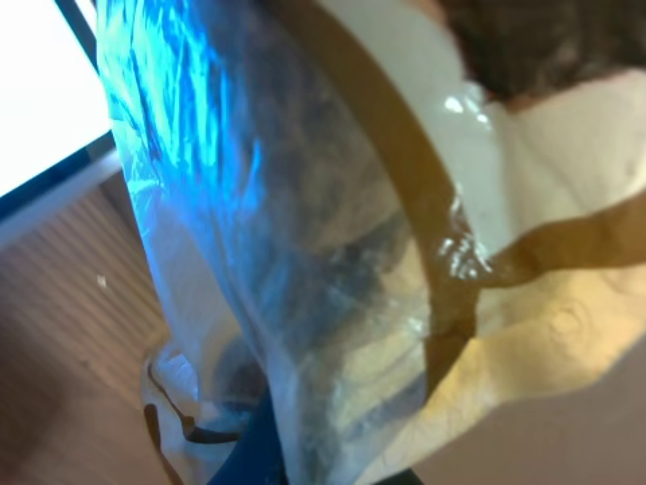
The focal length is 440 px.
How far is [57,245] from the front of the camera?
21.4cm

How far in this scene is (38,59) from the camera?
127mm

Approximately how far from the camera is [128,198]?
258mm

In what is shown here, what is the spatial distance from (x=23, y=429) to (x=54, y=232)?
89 millimetres

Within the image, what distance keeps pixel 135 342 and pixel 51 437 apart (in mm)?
62

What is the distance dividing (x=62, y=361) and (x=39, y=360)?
0.45 inches

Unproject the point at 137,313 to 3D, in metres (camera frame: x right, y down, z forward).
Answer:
(-0.108, 0.041, 0.255)

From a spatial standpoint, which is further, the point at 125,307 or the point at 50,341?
the point at 125,307

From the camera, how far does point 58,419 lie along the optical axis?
204 mm

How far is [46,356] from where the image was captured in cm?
20.2

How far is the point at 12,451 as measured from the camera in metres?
0.184

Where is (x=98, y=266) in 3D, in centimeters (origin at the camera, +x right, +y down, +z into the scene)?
(-12.0, 1.3, 23.5)

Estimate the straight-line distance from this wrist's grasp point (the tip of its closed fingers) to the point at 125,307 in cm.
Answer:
19.0

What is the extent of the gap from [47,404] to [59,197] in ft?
0.387

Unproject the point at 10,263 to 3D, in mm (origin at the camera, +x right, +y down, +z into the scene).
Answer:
(-137, 9, 192)

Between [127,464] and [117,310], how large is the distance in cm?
8.3

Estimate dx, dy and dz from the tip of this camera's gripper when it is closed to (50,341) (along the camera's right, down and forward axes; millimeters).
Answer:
(-129, 12, 110)

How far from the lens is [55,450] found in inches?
7.90

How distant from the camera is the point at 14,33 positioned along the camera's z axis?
121 mm

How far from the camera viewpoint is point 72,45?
135mm
